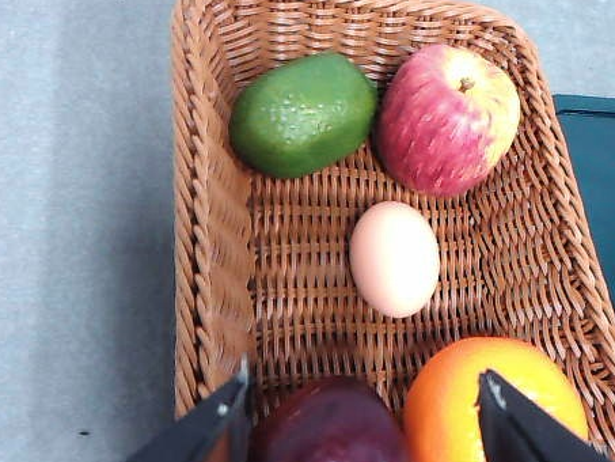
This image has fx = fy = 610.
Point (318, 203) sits 13.3 inches from the camera.
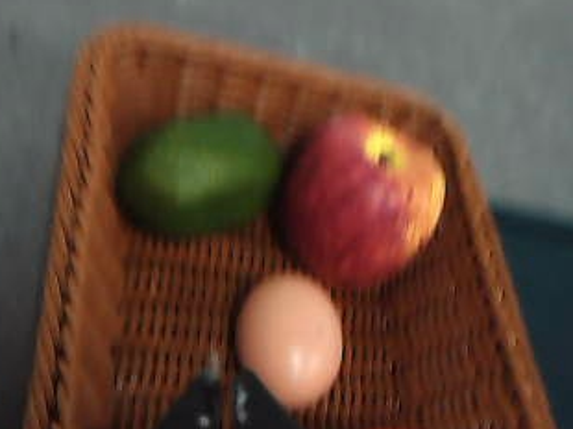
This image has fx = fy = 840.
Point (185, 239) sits 14.7 inches from the camera.
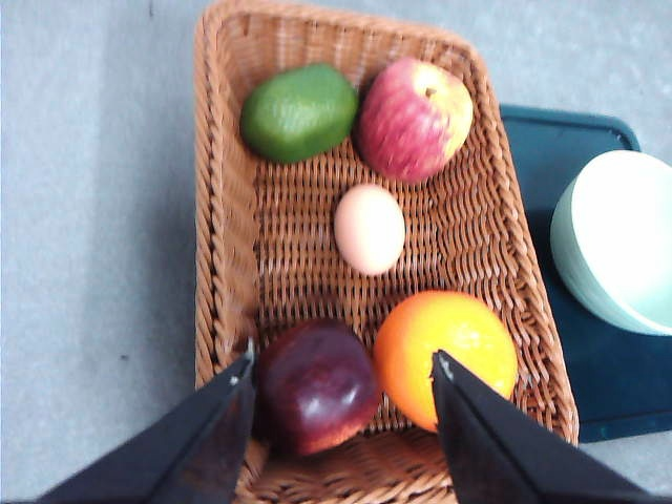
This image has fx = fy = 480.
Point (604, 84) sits 18.7 inches from the camera.
